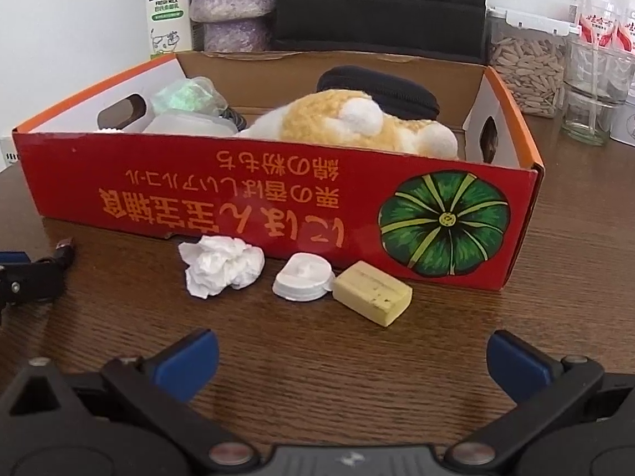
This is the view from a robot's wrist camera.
Tip to tip, the yellow block at pixel (364, 288) measures about 3.3cm.
Seen from the camera, the red cardboard box at pixel (422, 218) lies at a depth of 17.9cm.
The yellow block at pixel (364, 288) has a depth from the camera of 18.1cm.
The white tissue at pixel (219, 261) measures 2.4cm across.
The span of the yellow block at pixel (364, 288) from edge to edge is 2.2cm.
